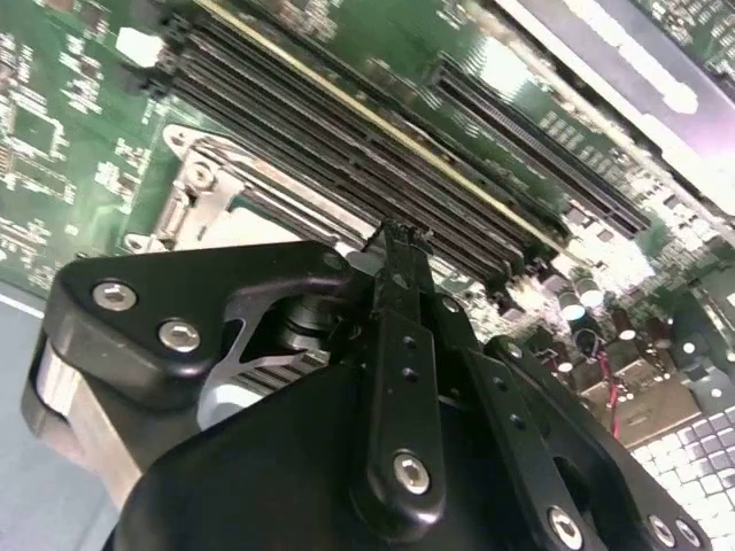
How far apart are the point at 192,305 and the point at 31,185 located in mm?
147

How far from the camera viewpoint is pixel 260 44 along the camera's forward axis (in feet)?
0.430

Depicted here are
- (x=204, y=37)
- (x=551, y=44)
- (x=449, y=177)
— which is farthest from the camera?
(x=449, y=177)

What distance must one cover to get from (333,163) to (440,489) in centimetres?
11.7

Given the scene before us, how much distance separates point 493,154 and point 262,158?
7.8cm

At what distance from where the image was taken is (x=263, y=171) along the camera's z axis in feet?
0.523

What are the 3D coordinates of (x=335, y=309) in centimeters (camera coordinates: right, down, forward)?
(-0.7, 0.9, 11.0)

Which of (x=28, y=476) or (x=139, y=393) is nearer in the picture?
(x=139, y=393)

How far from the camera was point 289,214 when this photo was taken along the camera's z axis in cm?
16.7

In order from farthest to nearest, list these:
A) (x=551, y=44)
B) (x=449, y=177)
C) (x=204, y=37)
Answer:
(x=449, y=177), (x=204, y=37), (x=551, y=44)

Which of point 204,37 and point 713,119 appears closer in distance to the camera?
point 713,119

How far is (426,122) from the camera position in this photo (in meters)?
0.145

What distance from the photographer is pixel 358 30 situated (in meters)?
0.131

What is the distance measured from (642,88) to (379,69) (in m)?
0.085

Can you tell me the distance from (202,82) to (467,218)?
0.100m

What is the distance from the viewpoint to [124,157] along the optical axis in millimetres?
164

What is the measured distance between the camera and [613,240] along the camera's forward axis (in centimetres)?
16.6

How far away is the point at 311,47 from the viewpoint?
0.439 ft

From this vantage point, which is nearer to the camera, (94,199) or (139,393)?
(139,393)

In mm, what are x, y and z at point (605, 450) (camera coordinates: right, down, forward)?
(48, 36, 90)

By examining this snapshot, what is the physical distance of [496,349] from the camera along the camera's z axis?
11.6 cm

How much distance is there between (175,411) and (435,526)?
0.138 ft

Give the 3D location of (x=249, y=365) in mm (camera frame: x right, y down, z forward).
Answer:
(-26, 20, 101)
